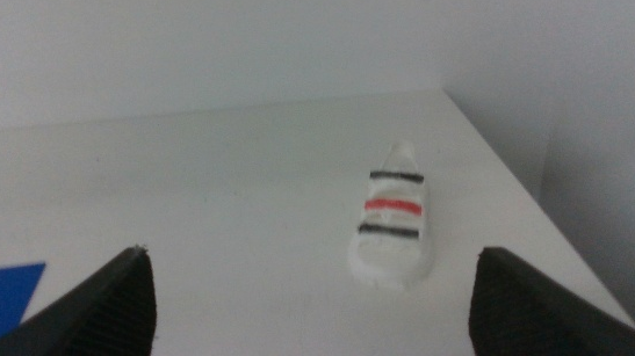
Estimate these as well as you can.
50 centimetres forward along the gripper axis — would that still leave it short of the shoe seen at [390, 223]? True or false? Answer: False
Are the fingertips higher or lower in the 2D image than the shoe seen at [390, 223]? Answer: Lower
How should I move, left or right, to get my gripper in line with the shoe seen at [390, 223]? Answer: Right
